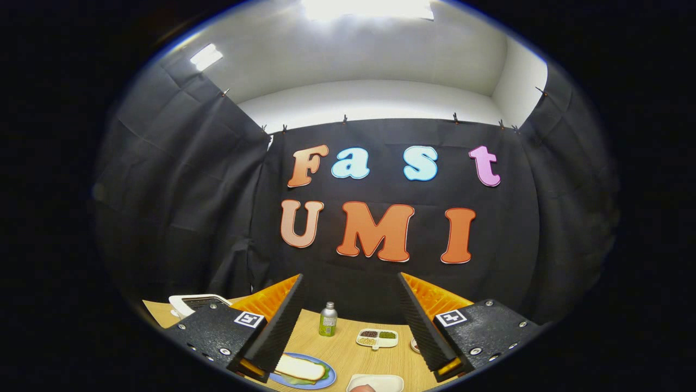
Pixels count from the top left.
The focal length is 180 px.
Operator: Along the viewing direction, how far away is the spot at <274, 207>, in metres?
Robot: 1.216 metres
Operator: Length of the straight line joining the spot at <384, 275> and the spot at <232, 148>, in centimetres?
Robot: 145.0 centimetres
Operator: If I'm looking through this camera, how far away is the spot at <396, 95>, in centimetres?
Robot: 177.2 centimetres
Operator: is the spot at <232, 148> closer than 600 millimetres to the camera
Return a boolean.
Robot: false
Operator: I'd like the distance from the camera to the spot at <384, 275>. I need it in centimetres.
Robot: 80.4 centimetres
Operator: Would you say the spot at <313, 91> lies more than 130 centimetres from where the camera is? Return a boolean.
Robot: true
